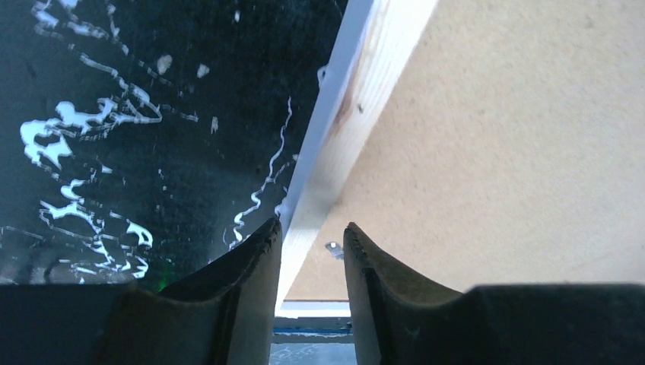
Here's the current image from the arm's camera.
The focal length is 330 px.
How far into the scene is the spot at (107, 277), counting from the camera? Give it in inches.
Depth: 9.1 inches.
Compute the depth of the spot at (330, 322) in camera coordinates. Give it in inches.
I'd estimate 14.7 inches.
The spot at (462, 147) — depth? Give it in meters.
Roughly 0.130 meters from the viewpoint.
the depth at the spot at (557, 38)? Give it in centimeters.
9.6 centimeters or so.
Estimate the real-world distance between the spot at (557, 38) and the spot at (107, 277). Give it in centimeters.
Approximately 28.1 centimeters.
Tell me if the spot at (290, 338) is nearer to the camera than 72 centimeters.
Yes
